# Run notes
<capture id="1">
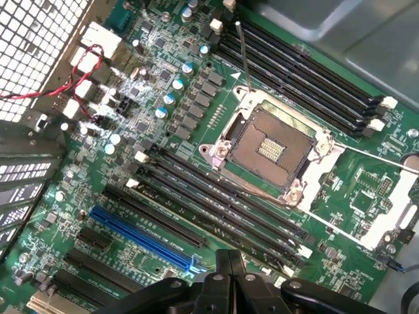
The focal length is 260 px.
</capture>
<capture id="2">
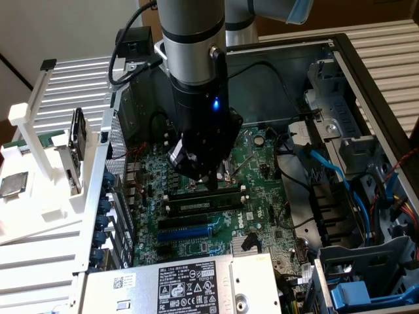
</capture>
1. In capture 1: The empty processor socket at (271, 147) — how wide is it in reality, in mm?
That'd be about 57 millimetres.
